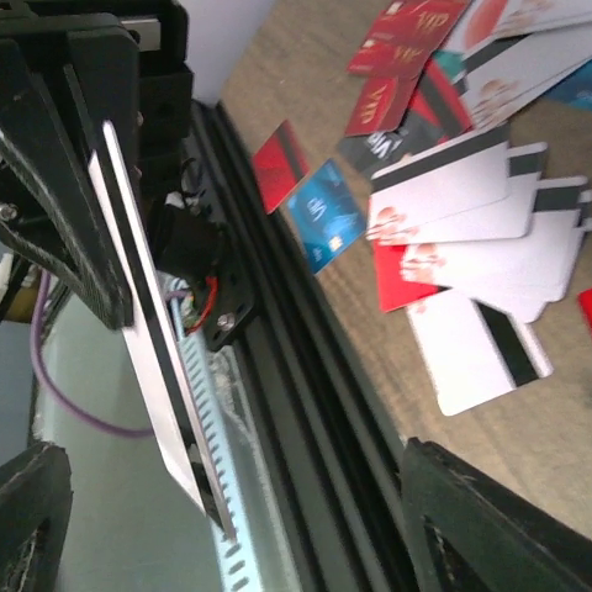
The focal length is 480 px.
Measured from the gripper's fingertips, the closer of the red VIP card @ (278, 163) and the white VIP card @ (481, 354) is the white VIP card.
From the red chip card @ (380, 58), the jaws are off to the left as seen in the photo.
Vertical direction in the photo, the white VIP card @ (481, 354) to the red chip card @ (380, 58): up.
the white VIP card @ (481, 354) is the destination; in depth from the camera, the red chip card @ (380, 58) goes closer
